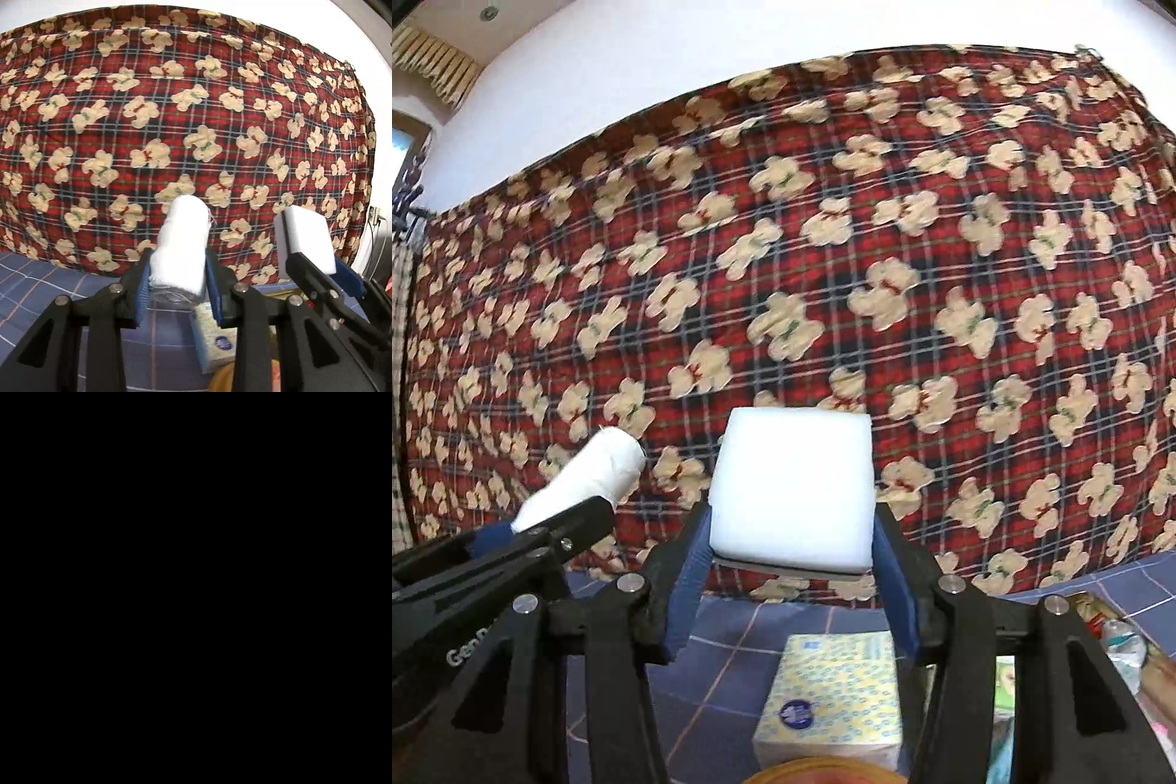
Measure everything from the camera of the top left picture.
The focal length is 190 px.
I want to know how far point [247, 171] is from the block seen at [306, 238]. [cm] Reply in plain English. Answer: Taking depth into account, point [247, 171] and the block seen at [306, 238] are 28.5 cm apart.
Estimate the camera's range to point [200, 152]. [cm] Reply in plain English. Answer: Measured from the camera, point [200, 152] is 35.6 cm away.
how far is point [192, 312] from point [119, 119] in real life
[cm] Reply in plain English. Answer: Going straight from point [119, 119] to point [192, 312] covers 38.3 cm.
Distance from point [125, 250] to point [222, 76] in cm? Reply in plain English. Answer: In the real scene, point [222, 76] and point [125, 250] are separated by 45.4 cm, point to point.
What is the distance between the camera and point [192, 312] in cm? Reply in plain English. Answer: From the lens, point [192, 312] is about 27.4 cm away.
